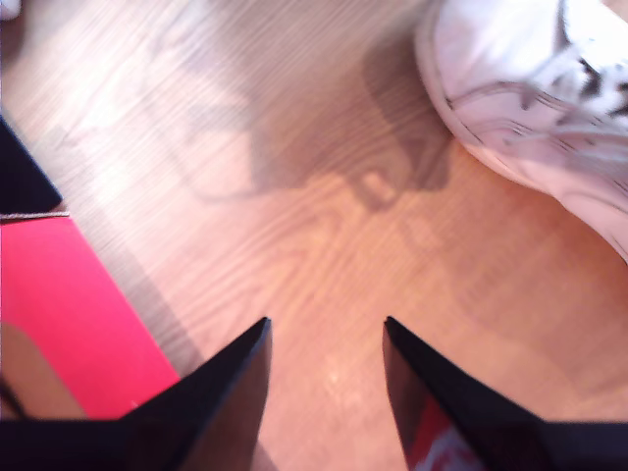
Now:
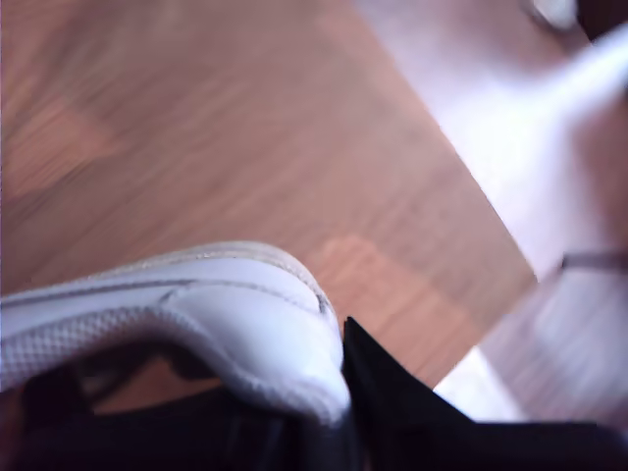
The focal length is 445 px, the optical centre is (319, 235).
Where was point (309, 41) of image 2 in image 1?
out of view
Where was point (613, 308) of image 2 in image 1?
out of view
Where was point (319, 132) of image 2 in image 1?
out of view
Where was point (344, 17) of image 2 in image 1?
out of view
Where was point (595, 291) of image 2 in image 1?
out of view
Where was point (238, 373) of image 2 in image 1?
moved
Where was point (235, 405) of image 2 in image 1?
on the gripper
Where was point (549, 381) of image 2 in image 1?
out of view
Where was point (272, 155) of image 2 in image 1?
out of view
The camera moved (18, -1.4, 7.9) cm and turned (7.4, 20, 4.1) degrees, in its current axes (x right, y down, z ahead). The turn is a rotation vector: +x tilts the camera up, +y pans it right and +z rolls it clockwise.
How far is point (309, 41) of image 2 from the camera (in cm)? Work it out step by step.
Match in image 1: out of view, so can't triangulate
Depth ≈ 26.7 cm
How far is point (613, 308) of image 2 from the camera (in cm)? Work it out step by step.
Match in image 1: out of view, so can't triangulate
Depth ≈ 116.6 cm
